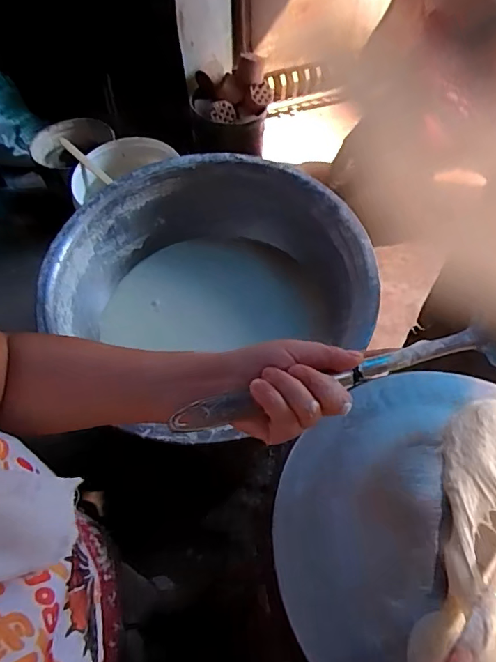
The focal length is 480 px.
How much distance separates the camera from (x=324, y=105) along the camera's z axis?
2422mm

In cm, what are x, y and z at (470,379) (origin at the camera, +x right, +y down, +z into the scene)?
(27.7, 6.0, 60.3)

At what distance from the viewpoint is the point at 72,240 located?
0.885 meters

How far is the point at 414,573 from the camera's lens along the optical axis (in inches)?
18.52

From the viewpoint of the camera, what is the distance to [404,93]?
188.1 centimetres

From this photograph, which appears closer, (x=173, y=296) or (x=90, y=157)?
(x=173, y=296)

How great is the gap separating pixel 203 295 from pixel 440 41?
4.198ft

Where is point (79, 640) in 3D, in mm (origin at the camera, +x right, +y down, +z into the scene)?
(-113, 208, 325)

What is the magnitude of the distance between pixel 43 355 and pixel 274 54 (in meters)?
2.234

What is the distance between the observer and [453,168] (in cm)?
187.1

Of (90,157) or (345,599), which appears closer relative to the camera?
(345,599)

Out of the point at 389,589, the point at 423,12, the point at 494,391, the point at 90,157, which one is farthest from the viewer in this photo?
the point at 423,12

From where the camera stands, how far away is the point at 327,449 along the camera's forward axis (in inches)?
21.51

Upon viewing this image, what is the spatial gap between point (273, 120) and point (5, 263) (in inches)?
59.59

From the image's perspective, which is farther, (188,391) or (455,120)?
(455,120)

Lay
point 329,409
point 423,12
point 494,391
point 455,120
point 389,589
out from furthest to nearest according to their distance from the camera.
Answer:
point 455,120
point 423,12
point 494,391
point 389,589
point 329,409

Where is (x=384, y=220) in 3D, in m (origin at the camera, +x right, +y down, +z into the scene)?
(0.567, -0.458, 2.008)

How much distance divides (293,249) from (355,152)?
129.3cm

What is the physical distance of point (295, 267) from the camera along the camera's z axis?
40.58 inches

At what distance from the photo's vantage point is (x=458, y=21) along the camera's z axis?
4.886 feet

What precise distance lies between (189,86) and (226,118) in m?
0.217

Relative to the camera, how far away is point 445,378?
1.987 ft

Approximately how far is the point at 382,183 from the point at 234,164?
122.6 centimetres
